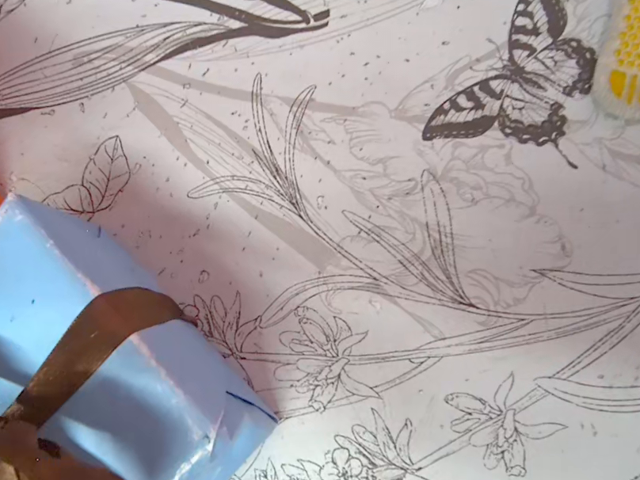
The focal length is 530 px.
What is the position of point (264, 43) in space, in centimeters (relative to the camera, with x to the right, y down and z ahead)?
(-3.2, -9.9, 29.5)

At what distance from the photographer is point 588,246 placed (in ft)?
0.848

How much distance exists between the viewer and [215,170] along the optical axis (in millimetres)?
283

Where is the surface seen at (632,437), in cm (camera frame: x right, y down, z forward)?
(12.4, 7.6, 24.2)

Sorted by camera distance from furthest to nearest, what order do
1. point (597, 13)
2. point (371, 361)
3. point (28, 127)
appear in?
point (28, 127) → point (597, 13) → point (371, 361)

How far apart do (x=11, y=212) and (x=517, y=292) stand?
22.3 cm

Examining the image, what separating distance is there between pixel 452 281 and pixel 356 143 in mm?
78

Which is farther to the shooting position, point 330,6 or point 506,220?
point 330,6

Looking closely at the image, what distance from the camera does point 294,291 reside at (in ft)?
0.874

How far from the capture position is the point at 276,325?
0.866 ft

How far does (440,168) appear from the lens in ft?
0.892

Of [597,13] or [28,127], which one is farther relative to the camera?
[28,127]

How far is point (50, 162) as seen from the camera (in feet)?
0.967

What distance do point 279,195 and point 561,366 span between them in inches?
5.73

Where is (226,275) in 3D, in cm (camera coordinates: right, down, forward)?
(-5.0, 1.7, 27.1)

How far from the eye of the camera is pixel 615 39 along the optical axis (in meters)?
0.269

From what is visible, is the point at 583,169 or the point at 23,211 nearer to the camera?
the point at 23,211

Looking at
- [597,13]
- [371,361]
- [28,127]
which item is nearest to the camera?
[371,361]

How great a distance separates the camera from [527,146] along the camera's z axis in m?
0.270

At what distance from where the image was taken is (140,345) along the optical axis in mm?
188

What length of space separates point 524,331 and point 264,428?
122mm

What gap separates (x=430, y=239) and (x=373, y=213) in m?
0.029

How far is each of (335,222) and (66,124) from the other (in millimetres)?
168
